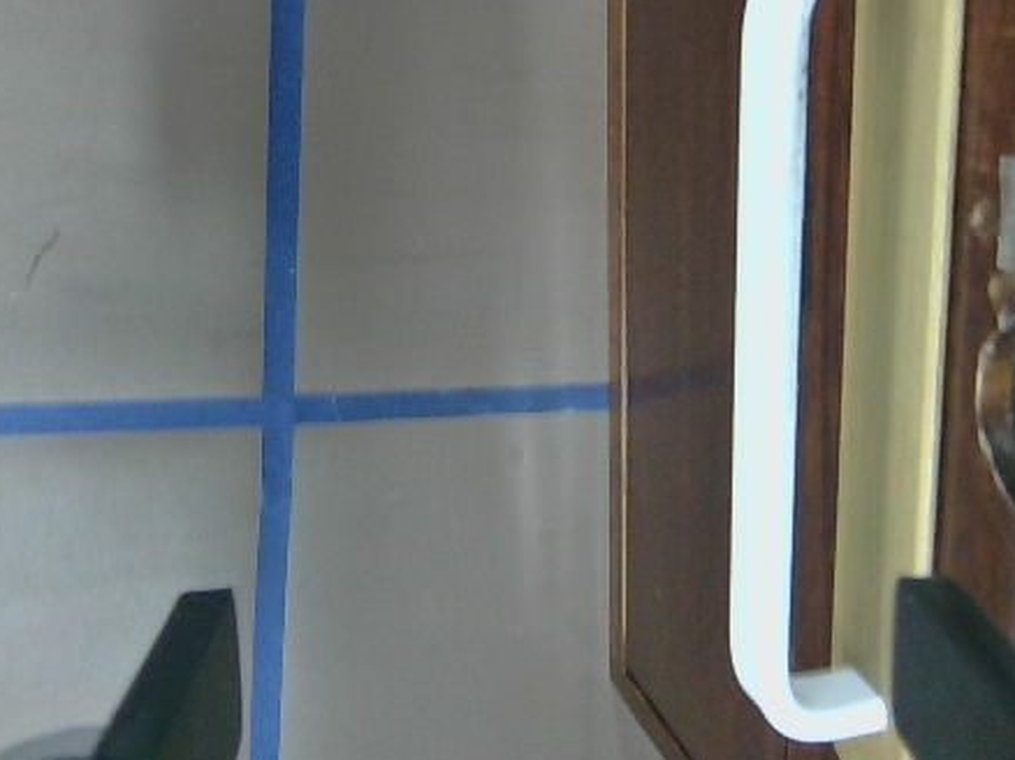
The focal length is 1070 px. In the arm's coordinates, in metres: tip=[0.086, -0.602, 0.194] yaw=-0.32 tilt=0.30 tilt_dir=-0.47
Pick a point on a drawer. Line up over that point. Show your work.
Drawer: at (677, 244)
Where the gripper would land: (343, 317)
Gap right in the image ≈ 0.093 m
Gap up in the image ≈ 0.025 m
Image right, in the arm's axes = (cos(yaw), sin(yaw)) = (cos(-0.32), sin(-0.32)) = (0.949, -0.315)
Image up, in the arm's axes = (-sin(yaw), cos(yaw)) = (0.315, 0.949)
Move = gap right × image right + gap up × image up = 0.093 × (0.949, -0.315) + 0.025 × (0.315, 0.949) = (0.096, -0.006) m
New position = tip + move = (0.086, -0.602) + (0.096, -0.006) = (0.182, -0.608) m
Length of the move = √(0.096² + (-0.006)²) = 0.096 m
Lined up before the move (within 0.02 m)? 0.096 ≥ 0.02, so no
